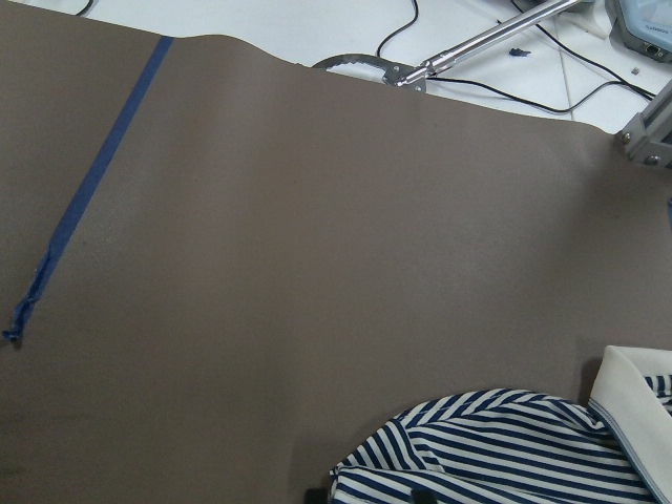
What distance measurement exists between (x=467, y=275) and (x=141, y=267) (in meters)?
0.195

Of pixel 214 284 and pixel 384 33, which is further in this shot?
pixel 384 33

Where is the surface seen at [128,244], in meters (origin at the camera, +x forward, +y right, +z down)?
(0.281, -0.120, -0.006)

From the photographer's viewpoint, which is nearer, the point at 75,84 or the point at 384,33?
the point at 75,84

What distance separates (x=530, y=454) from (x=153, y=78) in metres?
0.343

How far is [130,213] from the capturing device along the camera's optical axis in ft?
0.959

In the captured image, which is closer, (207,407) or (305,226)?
(207,407)

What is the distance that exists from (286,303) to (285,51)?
0.379 m

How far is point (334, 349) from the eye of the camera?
268 mm

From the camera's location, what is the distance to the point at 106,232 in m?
0.283

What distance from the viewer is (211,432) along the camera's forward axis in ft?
0.777

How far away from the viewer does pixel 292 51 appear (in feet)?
1.824

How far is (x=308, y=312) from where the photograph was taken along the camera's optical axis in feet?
0.910

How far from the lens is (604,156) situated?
383 mm

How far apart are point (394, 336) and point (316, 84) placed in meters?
0.208

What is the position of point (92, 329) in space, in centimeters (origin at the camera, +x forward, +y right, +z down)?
(25.3, -12.6, 3.9)

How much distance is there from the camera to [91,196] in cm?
29.4

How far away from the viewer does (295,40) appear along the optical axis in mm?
568

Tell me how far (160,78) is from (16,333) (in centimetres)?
20.2

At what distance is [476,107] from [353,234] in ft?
0.549

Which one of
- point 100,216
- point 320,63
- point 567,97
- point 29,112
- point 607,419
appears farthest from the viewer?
point 567,97

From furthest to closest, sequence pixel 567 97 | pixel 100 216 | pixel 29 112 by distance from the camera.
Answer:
1. pixel 567 97
2. pixel 29 112
3. pixel 100 216

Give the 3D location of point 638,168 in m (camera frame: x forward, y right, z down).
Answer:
(0.382, 0.237, -0.068)
